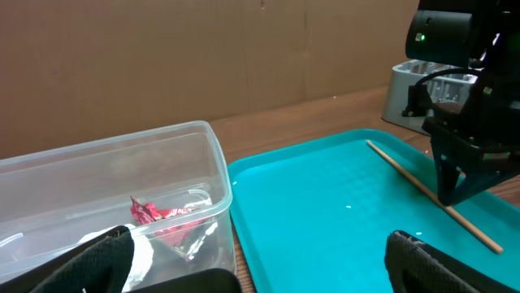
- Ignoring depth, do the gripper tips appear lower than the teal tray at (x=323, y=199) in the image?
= yes
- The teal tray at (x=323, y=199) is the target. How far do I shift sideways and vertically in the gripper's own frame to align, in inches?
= right: 3.4 / down: 5.8
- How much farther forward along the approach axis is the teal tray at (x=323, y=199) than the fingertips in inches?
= 8.5
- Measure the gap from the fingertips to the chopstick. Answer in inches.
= 11.9
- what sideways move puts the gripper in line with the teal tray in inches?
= right: 3.4
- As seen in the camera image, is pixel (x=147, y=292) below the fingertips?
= yes
